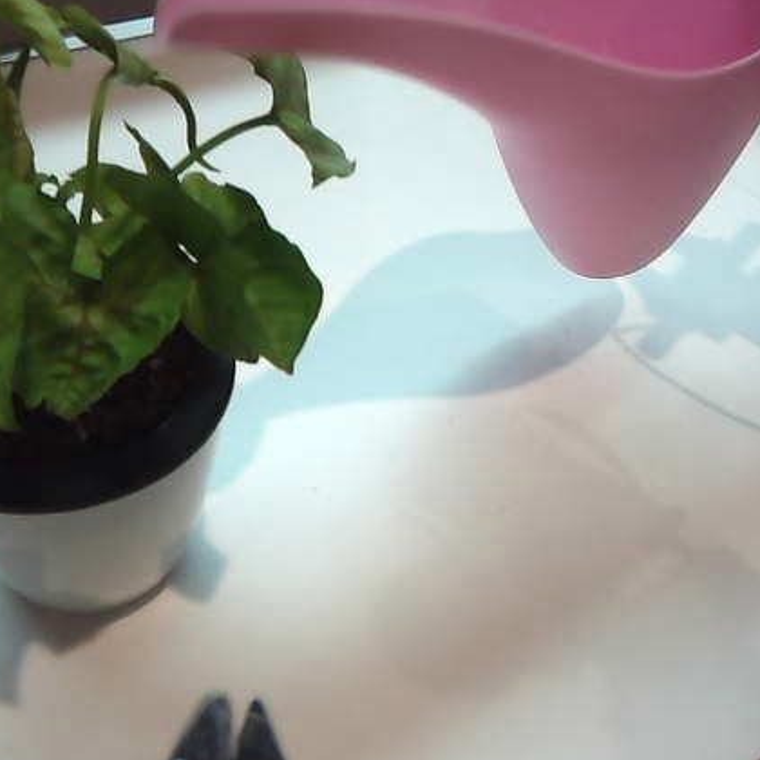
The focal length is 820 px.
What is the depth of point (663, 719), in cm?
37.3
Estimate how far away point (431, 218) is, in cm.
60.4
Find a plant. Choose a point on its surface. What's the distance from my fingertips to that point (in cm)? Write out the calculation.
Where the fingertips would meet: pixel (237, 731), depth ≈ 9.5 cm
Plant: pixel (46, 299), depth ≈ 22.5 cm
Forward = object depth - fingertip depth = 22.5 - 9.5 = 13.0 cm
Right of the fingertips ≈ -6.5 cm
Down from the fingertips ≈ -6.6 cm
Distance = √(forward² + right² + down²) = √(13.0² + (-6.5)² + (-6.6)²) = 16.0 cm
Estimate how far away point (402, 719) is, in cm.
36.2
